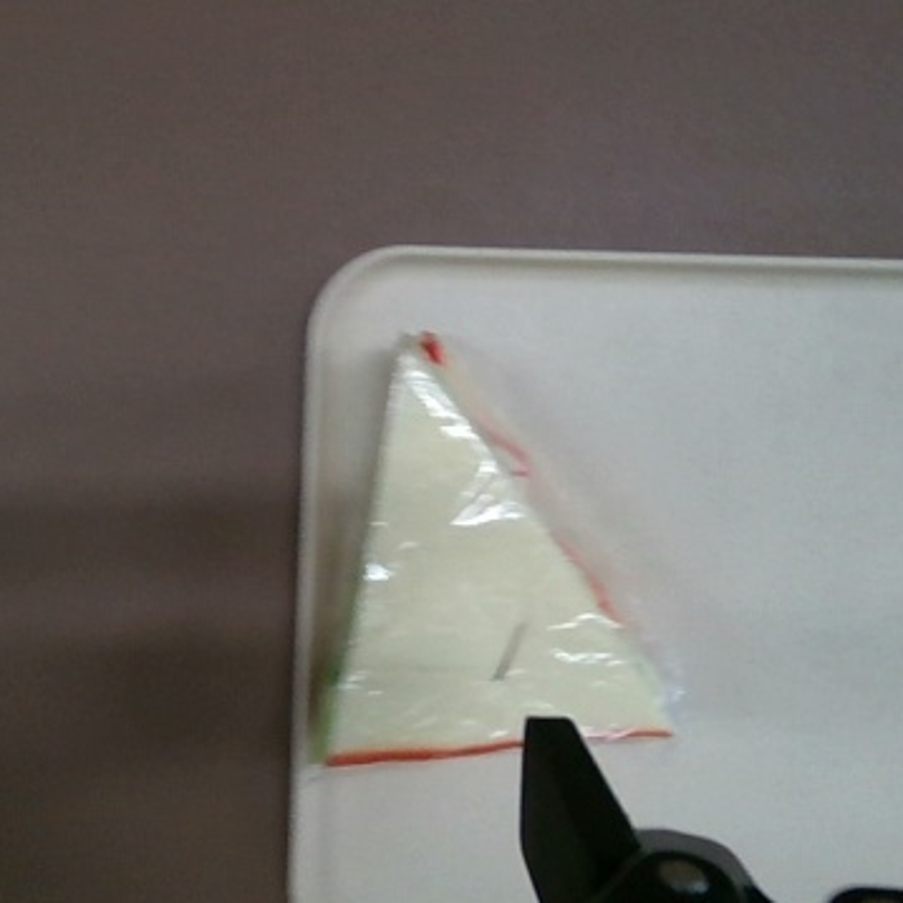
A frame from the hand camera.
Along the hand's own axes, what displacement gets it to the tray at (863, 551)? Right: 20.6 centimeters, down: 2.5 centimeters, forward: 17.5 centimeters.
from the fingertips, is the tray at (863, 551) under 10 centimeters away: No.
